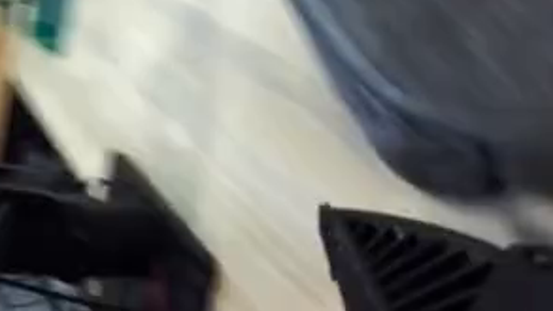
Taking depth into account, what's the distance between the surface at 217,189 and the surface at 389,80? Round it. 26 centimeters.
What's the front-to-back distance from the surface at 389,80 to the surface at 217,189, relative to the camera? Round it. 25 centimeters.
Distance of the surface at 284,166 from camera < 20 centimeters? No.
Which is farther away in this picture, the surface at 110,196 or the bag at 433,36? The surface at 110,196.
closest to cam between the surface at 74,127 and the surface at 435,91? The surface at 435,91.
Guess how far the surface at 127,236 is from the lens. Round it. 51 centimeters.
